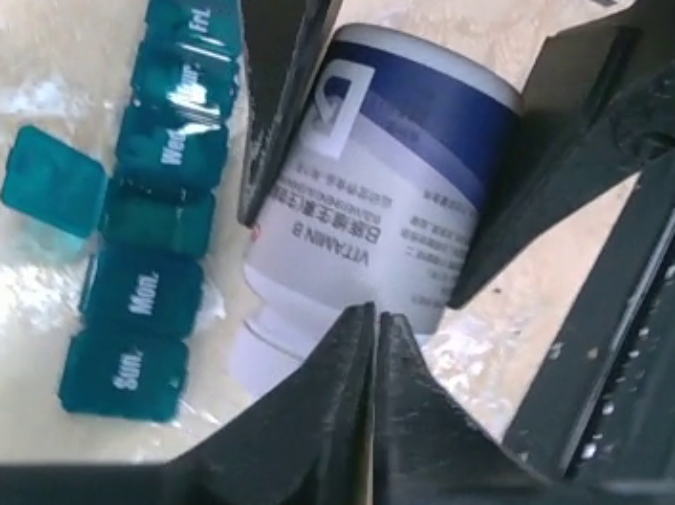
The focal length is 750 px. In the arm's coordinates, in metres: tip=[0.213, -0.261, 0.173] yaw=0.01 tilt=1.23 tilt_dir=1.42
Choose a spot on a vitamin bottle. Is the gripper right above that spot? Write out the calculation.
Vitamin bottle: pixel (385, 196)
Spot straight below the gripper: (215, 393)
Offset right in the image ≈ 0.002 m
Offset up in the image ≈ 0.027 m
Image right, in the arm's axes = (cos(yaw), sin(yaw)) = (cos(0.01), sin(0.01)) = (1.000, 0.010)
Image up, in the arm's axes = (-sin(yaw), cos(yaw)) = (-0.010, 1.000)
Move = offset right · image right + offset up · image up = 0.002 · (1.000, 0.010) + 0.027 · (-0.010, 1.000) = (0.002, 0.027) m
New position = tip + move = (0.213, -0.261) + (0.002, 0.027) = (0.215, -0.234) m
Distance to move = √(0.002² + 0.027²) = 0.027 m
Lined up (within 0.02 m)? 0.027 ≥ 0.02, so no
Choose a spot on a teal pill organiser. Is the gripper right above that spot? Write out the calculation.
Teal pill organiser: pixel (165, 184)
Spot straight below the gripper: (215, 393)
Offset right in the image ≈ -0.029 m
Offset up in the image ≈ 0.073 m
Image right, in the arm's axes = (cos(yaw), sin(yaw)) = (cos(0.01), sin(0.01)) = (1.000, 0.010)
Image up, in the arm's axes = (-sin(yaw), cos(yaw)) = (-0.010, 1.000)
Move = offset right · image right + offset up · image up = -0.029 · (1.000, 0.010) + 0.073 · (-0.010, 1.000) = (-0.030, 0.073) m
New position = tip + move = (0.213, -0.261) + (-0.030, 0.073) = (0.183, -0.188) m
Distance to move = √((-0.030)² + 0.073²) = 0.079 m
Lined up (within 0.02 m)? 0.079 ≥ 0.02, so no
